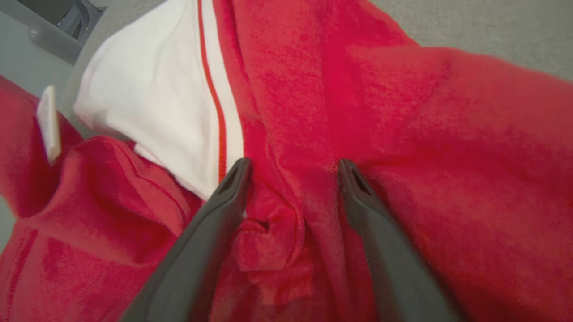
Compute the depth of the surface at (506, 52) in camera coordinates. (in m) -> 0.111
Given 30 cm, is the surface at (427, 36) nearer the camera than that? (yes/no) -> yes
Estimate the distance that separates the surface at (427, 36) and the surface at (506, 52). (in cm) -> 4.2
